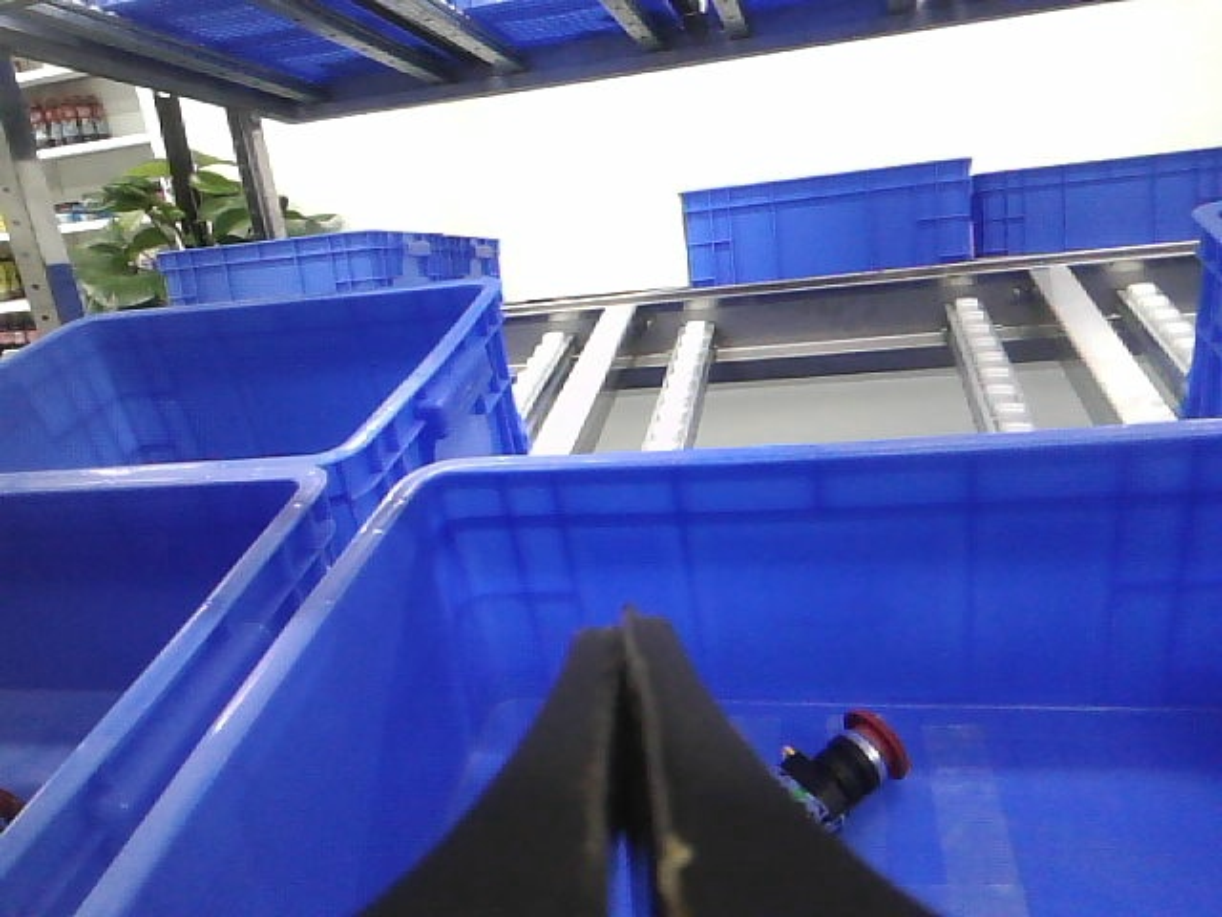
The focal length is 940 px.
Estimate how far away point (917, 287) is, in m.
1.075
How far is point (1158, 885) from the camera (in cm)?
40.2
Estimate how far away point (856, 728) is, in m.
0.465
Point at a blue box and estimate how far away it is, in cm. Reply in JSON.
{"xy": [905, 214], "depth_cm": 141.1}
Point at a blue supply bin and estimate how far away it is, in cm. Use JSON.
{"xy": [1012, 593], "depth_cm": 46.7}
